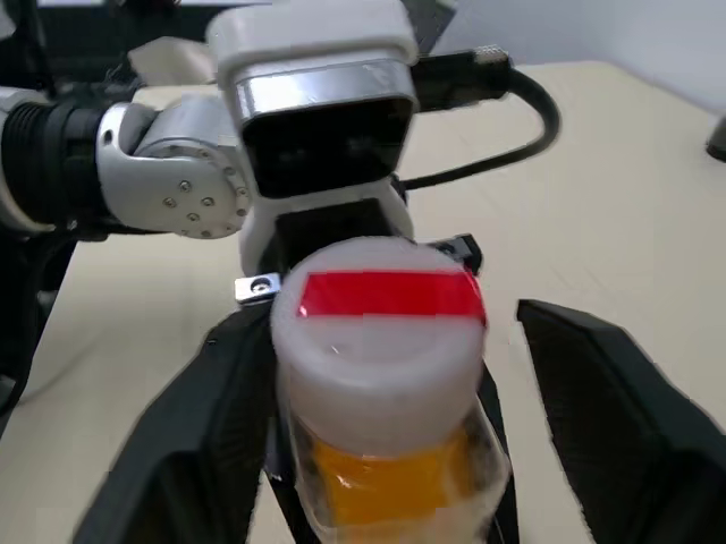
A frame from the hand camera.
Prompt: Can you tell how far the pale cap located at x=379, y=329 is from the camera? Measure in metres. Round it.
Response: 0.08

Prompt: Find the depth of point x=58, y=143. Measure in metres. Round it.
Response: 0.19

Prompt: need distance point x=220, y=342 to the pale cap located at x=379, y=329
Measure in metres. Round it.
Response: 0.03

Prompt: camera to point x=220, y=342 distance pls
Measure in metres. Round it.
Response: 0.08

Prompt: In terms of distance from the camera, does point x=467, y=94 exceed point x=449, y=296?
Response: Yes.

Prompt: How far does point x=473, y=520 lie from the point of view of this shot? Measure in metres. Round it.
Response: 0.09

